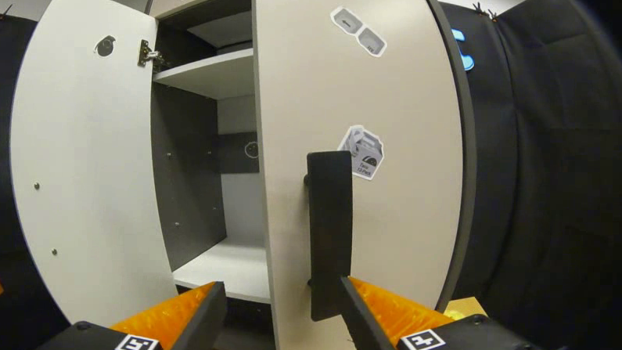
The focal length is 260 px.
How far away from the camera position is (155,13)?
1.054 ft

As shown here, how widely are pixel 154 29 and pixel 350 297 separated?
535 mm

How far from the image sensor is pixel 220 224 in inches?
25.38

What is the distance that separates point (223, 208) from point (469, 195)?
0.61m

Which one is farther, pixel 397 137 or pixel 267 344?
pixel 267 344

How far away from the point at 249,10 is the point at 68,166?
1.525ft

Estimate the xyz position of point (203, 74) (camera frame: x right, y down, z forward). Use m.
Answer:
(-0.190, -0.208, 0.389)

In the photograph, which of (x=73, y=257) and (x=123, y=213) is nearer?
(x=73, y=257)

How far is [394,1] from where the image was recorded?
0.25 m

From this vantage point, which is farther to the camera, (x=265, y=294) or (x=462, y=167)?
(x=265, y=294)

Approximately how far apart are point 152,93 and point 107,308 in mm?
426

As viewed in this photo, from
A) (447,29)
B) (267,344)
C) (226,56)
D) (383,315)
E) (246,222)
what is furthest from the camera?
(246,222)

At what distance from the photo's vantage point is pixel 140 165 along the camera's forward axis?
335mm

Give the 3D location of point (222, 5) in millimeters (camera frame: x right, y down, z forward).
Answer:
(-157, -375, 358)

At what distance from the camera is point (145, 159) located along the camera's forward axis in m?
0.35

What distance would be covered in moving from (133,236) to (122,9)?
1.434 feet

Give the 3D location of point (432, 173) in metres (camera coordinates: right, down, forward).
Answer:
(0.145, -0.002, 0.273)

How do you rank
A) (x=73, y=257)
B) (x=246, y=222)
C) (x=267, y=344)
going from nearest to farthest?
(x=73, y=257)
(x=267, y=344)
(x=246, y=222)

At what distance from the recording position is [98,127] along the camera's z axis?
245 millimetres

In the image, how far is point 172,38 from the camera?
0.39 metres

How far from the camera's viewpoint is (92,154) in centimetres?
24.0

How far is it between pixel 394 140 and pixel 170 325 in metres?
0.26

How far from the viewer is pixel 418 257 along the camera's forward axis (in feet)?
0.93
